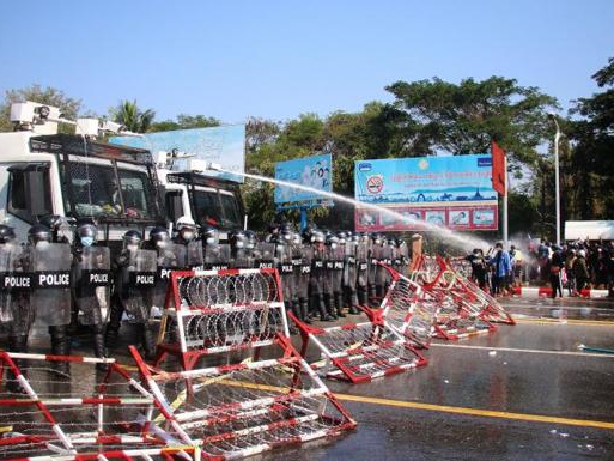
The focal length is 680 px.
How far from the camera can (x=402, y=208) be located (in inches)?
1205

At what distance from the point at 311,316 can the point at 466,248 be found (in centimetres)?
1925

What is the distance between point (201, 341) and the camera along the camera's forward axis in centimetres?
725

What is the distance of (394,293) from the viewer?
35.4 feet

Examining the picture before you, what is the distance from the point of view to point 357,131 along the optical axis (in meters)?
48.3

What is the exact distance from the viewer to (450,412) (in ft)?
21.4

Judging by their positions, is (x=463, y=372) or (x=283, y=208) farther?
(x=283, y=208)

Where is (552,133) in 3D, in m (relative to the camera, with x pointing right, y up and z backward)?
(15.91, 6.29, -43.34)

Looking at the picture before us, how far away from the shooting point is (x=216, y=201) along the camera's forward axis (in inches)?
574

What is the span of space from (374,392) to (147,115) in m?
40.9

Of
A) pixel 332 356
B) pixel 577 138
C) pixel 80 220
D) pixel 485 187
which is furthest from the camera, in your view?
pixel 577 138

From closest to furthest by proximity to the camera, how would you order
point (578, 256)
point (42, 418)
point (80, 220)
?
point (42, 418) < point (80, 220) < point (578, 256)

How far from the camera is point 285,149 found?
157 ft

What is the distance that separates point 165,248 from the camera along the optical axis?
9559 mm

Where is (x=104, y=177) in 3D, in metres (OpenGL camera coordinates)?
(-3.25, 0.85, -10.97)

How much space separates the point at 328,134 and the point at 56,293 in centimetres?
4326

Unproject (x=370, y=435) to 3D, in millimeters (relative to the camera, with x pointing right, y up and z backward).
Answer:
(546, -1761, -5798)

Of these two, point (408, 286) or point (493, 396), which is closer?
point (493, 396)

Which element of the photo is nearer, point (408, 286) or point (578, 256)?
point (408, 286)

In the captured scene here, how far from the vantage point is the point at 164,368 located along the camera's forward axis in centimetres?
886

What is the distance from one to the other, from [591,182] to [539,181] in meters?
5.28

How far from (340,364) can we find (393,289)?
9.63ft

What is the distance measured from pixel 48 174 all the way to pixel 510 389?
725 centimetres
